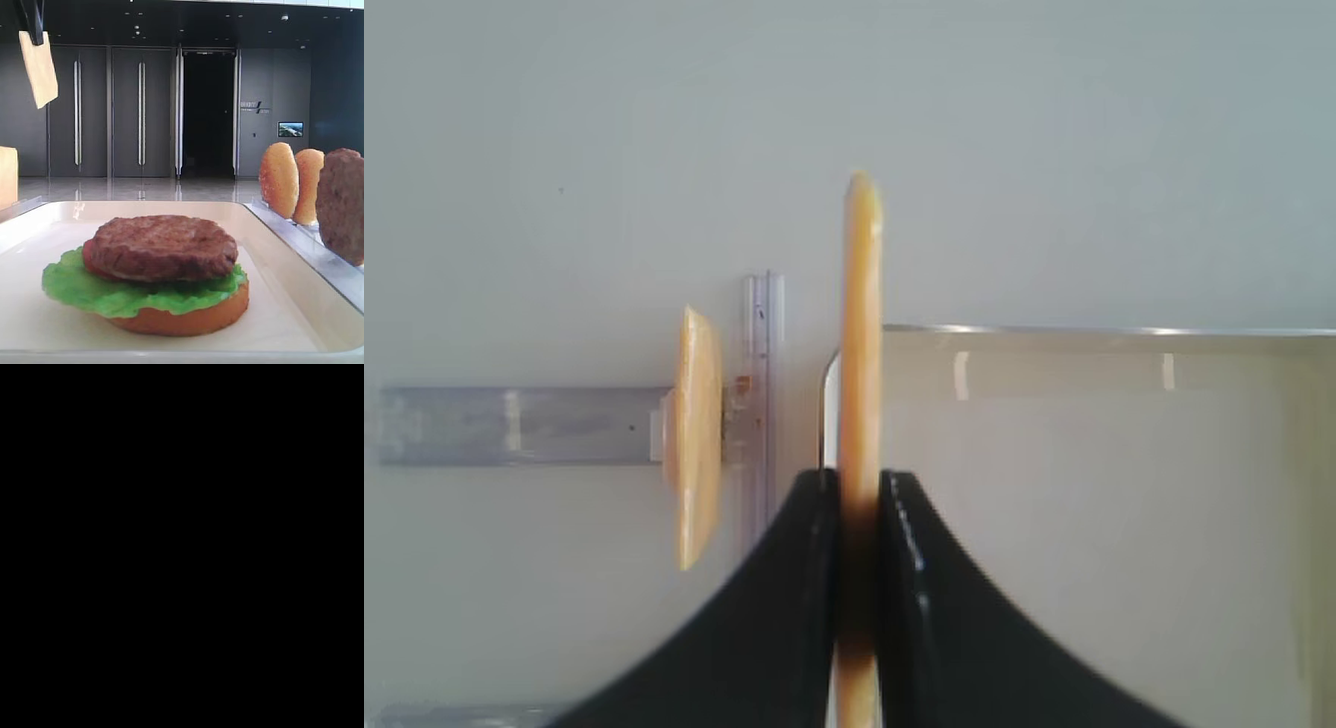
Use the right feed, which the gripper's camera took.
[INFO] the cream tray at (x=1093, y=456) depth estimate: 349 millimeters.
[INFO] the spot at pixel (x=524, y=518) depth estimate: 329 millimeters.
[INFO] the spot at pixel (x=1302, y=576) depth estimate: 352 millimeters.
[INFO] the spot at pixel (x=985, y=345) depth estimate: 347 millimeters.
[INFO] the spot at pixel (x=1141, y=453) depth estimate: 351 millimeters.
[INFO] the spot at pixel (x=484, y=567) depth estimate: 327 millimeters.
